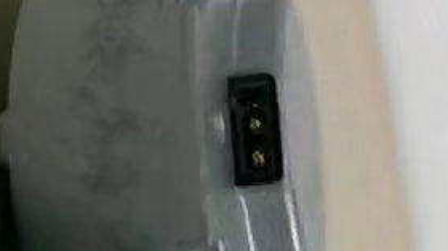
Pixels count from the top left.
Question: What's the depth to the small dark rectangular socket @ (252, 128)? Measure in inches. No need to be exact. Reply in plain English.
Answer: Along the camera's viewing axis, the small dark rectangular socket @ (252, 128) is 3 inches out.

